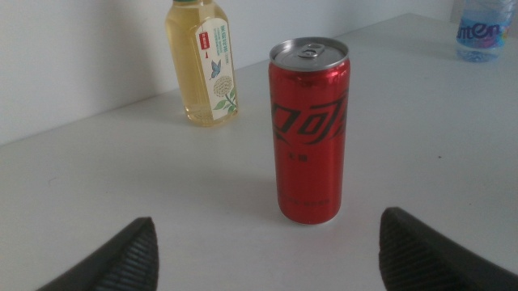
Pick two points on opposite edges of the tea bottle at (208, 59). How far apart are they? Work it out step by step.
Real span ≈ 6.7 cm
Endpoints: (175, 67), (231, 55)
Span in pixels = √((231 - 175)² + (67 - 55)²) = 57 px
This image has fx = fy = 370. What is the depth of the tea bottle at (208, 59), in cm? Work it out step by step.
Distance = focal length × real span / span in pixels = 370 × 6.7 / 57 = 43.5 cm
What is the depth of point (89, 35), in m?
0.468
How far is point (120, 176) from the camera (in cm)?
38.6
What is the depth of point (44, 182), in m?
0.388
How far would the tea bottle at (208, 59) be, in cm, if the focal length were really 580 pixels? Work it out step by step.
Distance = focal length × real span / span in pixels = 580 × 6.7 / 57 = 68.2 cm
